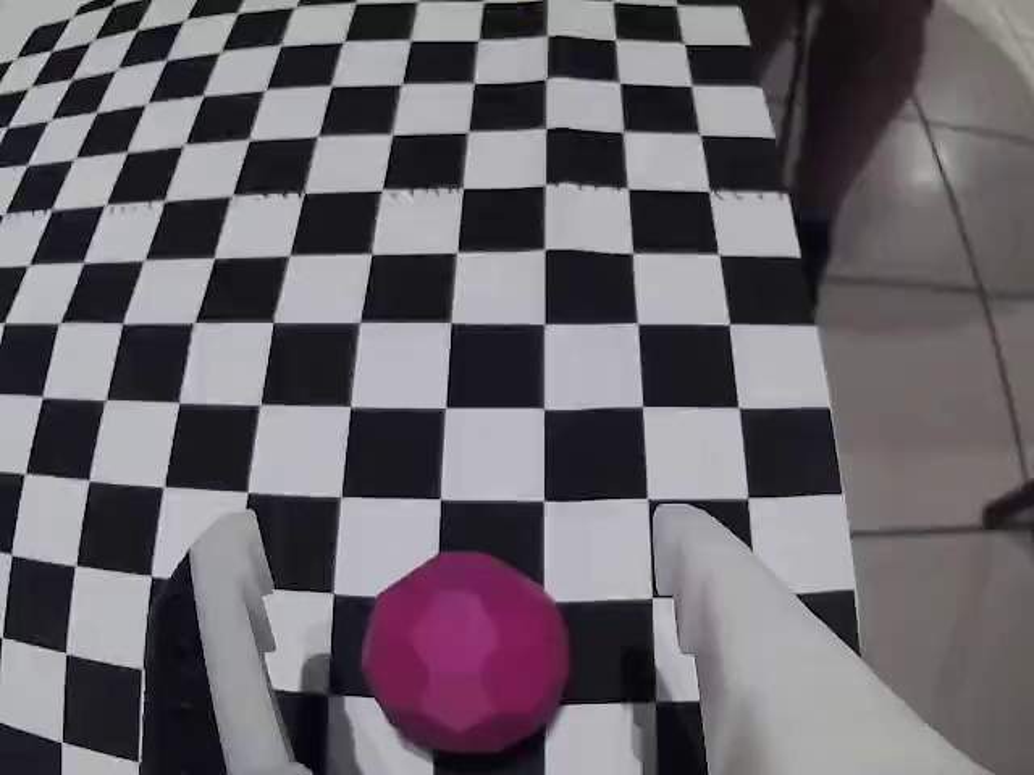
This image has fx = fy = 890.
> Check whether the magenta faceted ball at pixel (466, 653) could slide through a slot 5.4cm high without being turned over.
Yes
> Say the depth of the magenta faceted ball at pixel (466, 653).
12.4cm
